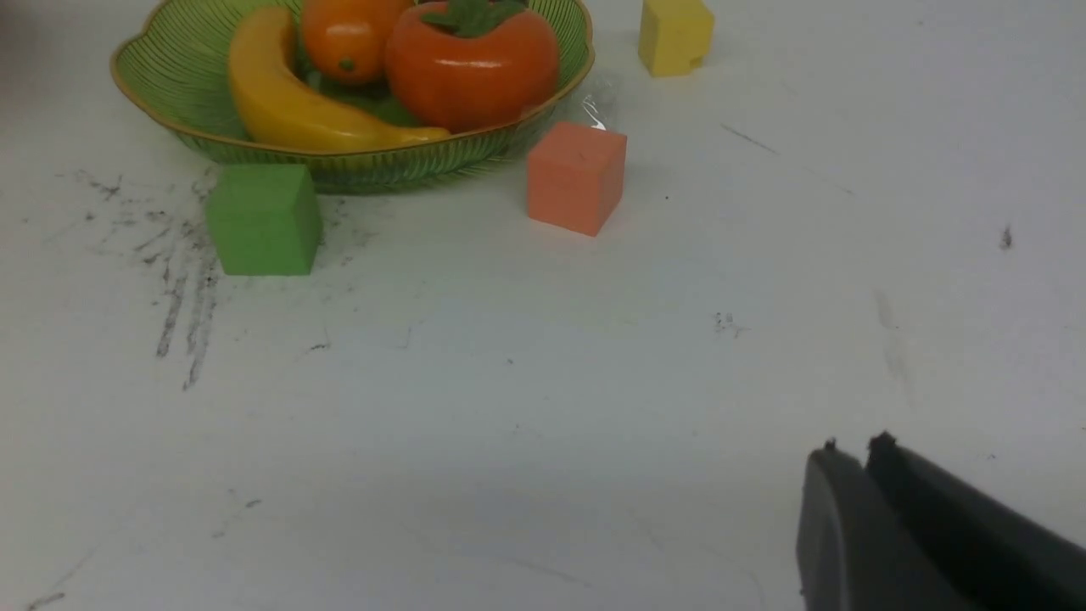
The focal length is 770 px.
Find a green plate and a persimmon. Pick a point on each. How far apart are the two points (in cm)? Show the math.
Green plate: pixel (167, 66), depth ≈ 40.1 cm
Persimmon: pixel (473, 47), depth ≈ 36.3 cm
Difference in the image plane ≈ 16.2 cm
Depth difference = 40.1 - 36.3 = 3.8 cm
Distance = sqrt(difference in the image plane^2 + depth difference^2) = sqrt(16.2^2 + 3.8^2) = 16.6 cm
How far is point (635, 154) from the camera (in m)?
0.407
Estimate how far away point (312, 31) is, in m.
0.410
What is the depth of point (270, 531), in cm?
24.1
